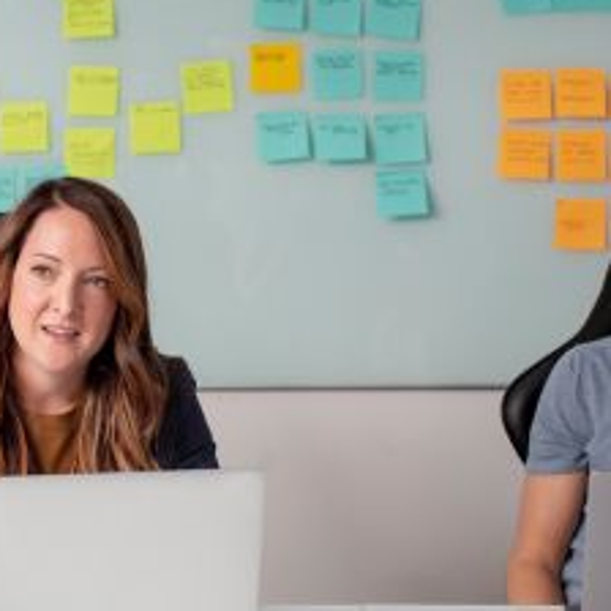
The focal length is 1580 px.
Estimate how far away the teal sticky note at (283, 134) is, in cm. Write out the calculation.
Endpoints: (255, 137), (310, 137)
Real span ≈ 11.9 cm
Span in the image = 310 − 255 = 55 px
Distance = focal length × real span / span in the image = 1580 × 11.9 / 55 = 341.9 cm
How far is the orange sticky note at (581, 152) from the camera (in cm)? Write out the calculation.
Endpoints: (581, 129), (581, 181)
Real span ≈ 11.2 cm
Span in the image = 181 − 129 = 52 px
Distance = focal length × real span / span in the image = 1580 × 11.2 / 52 = 340.3 cm
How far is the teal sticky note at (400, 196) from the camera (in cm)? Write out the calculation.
Endpoints: (375, 193), (431, 193)
Real span ≈ 12.1 cm
Span in the image = 431 − 375 = 56 px
Distance = focal length × real span / span in the image = 1580 × 12.1 / 56 = 341.4 cm
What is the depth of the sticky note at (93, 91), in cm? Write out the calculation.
Endpoints: (67, 91), (120, 91)
Real span ≈ 11.6 cm
Span in the image = 120 − 67 = 53 px
Distance = focal length × real span / span in the image = 1580 × 11.6 / 53 = 345.8 cm
